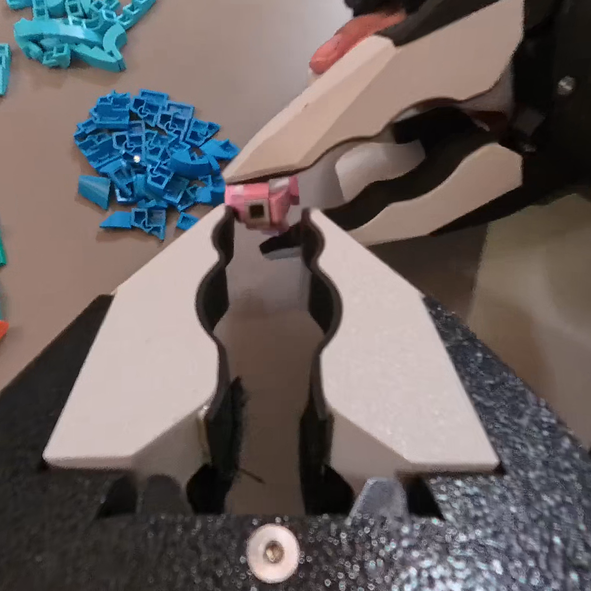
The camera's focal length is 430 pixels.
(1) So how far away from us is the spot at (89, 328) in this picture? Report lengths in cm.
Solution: 8.4 cm
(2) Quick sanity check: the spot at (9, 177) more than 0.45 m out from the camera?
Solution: No
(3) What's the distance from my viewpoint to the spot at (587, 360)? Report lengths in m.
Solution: 0.221 m
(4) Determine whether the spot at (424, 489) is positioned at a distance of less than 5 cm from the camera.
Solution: No
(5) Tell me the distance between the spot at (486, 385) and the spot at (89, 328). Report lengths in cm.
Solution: 7.5 cm
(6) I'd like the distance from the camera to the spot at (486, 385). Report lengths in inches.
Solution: 3.1 in
